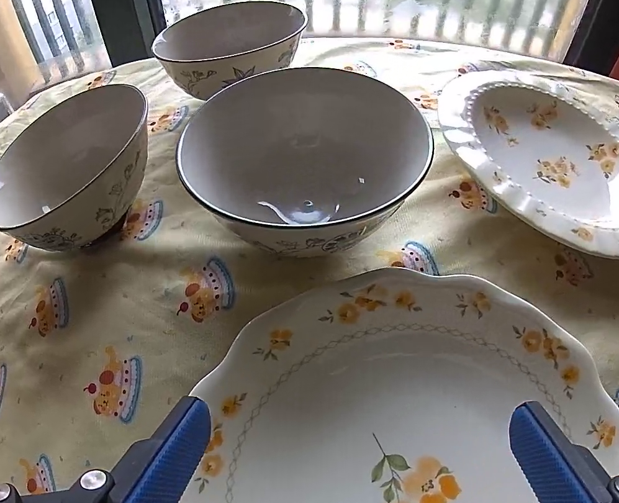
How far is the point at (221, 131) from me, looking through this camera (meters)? 0.205 meters.
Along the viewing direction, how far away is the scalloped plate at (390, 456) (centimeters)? 15.7 centimeters.
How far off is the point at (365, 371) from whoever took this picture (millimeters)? 176 millimeters.
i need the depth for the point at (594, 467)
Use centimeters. 6.0 centimeters.
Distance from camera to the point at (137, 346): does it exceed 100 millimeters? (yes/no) Yes.
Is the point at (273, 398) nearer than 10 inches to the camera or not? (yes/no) Yes.
